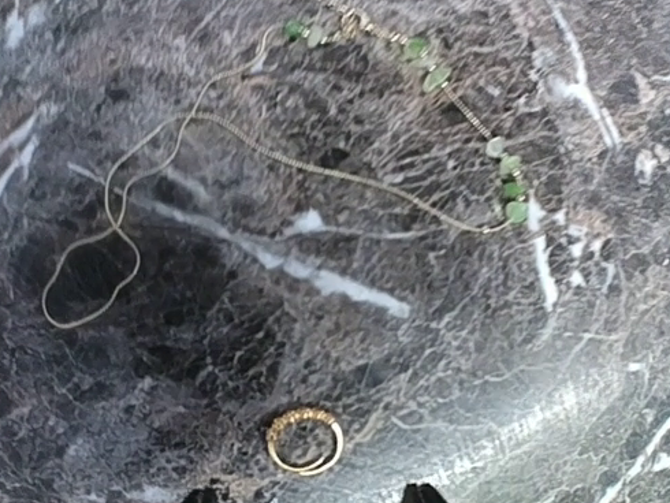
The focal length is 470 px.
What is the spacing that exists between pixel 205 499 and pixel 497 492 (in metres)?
0.11

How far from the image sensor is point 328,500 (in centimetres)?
13.6

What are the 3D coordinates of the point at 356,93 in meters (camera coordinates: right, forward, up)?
(0.007, 0.146, 0.051)

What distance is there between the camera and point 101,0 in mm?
133

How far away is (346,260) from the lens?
0.14 metres

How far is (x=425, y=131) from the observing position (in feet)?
0.49

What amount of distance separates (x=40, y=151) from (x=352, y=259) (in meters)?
0.11

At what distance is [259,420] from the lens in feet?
0.44

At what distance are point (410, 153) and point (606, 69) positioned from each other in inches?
4.08

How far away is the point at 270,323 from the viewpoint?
13.7cm

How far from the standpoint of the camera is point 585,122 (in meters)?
0.16

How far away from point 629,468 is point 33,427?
228 mm

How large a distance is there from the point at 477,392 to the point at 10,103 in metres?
0.18

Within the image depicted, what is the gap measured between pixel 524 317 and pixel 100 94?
159mm

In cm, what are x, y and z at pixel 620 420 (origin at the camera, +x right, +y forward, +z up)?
(11.6, 15.7, -6.7)

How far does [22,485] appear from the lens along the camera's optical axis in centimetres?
11.9

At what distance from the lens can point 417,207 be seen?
147 millimetres

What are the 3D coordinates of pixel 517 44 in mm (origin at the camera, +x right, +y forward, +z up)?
(70, 159, 79)
